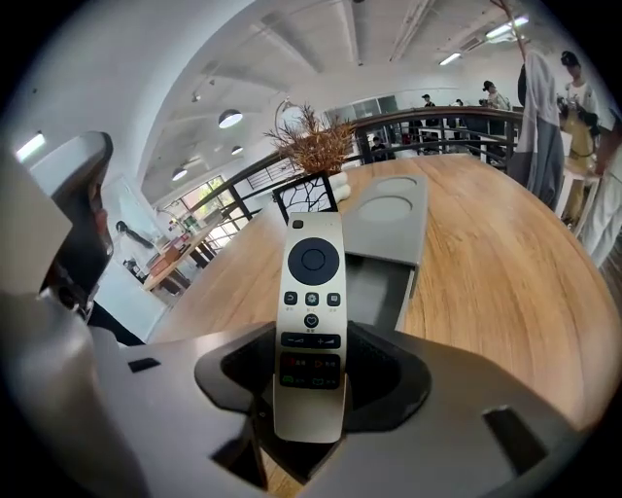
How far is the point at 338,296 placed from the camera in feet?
0.278

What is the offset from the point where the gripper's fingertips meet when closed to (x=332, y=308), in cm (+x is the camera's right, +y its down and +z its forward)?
(1.9, -1.9, -2.5)

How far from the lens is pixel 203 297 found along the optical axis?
323 millimetres

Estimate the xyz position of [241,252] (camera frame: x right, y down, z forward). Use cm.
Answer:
(-21.5, 0.6, 42.2)

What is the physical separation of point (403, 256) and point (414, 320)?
0.078 meters

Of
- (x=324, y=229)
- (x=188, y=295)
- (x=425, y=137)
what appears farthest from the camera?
(x=425, y=137)

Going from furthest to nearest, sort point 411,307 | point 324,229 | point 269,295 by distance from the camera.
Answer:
point 269,295 > point 411,307 > point 324,229

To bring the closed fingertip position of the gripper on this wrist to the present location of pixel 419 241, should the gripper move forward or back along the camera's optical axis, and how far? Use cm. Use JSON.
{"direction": "forward", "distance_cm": 2.4}

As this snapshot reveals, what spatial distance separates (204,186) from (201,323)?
7064mm

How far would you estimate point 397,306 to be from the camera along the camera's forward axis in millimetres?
145

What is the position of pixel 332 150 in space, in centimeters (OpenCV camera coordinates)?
(4.8, -23.5, 30.7)

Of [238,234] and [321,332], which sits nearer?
[321,332]

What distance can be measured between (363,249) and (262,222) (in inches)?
18.83

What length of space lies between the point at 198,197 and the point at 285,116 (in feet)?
15.033

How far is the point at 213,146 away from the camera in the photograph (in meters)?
4.005

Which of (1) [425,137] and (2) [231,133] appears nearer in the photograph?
(1) [425,137]

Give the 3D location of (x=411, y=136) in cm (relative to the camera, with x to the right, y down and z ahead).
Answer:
(238.6, -274.4, 263.5)

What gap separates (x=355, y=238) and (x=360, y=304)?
7.9 cm

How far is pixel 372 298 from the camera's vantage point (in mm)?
167

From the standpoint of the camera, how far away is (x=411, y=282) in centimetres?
11.4

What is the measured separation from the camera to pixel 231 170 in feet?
18.770

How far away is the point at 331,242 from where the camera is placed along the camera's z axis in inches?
3.80

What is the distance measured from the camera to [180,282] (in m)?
1.160

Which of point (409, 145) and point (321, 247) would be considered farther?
point (409, 145)

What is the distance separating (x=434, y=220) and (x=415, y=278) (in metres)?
0.188

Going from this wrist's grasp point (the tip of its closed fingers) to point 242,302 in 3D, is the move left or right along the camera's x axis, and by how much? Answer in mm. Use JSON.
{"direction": "left", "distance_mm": 128}

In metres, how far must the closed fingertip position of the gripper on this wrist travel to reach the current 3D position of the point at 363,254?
0.089
